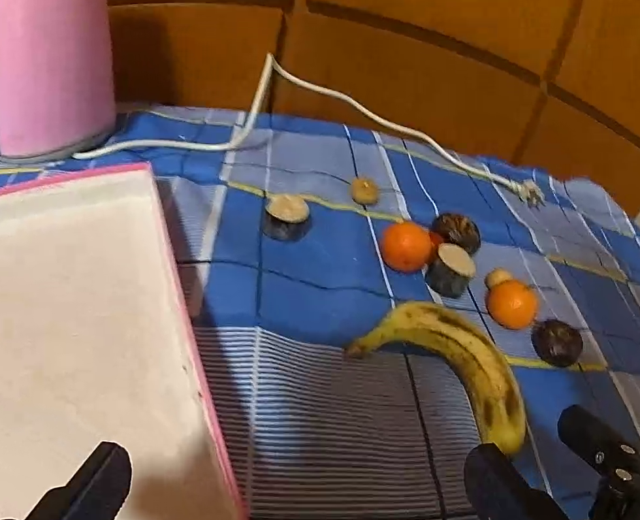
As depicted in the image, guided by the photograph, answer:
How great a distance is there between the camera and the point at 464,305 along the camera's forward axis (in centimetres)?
29.6

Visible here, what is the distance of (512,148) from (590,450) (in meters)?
0.561

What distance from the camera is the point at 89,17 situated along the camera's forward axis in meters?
0.279

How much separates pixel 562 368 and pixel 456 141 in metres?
0.402

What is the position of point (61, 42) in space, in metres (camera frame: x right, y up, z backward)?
(-0.224, 0.209, -0.268)

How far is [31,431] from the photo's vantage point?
140mm

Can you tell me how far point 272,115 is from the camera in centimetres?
49.6

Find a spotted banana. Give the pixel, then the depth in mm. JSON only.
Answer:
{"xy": [469, 367], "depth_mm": 224}

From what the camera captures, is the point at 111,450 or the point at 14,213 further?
the point at 14,213

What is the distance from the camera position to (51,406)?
0.501 ft

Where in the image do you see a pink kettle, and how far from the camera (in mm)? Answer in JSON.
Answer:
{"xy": [48, 47], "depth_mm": 261}

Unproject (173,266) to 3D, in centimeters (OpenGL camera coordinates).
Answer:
(-7.9, -0.2, -20.6)

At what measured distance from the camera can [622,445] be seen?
109 millimetres

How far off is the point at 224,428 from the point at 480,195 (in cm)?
41.5

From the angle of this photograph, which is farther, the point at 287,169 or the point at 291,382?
the point at 287,169

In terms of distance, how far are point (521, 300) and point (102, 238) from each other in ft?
1.008

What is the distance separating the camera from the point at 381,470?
0.172 m

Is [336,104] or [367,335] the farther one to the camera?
[336,104]

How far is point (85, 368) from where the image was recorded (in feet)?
0.571
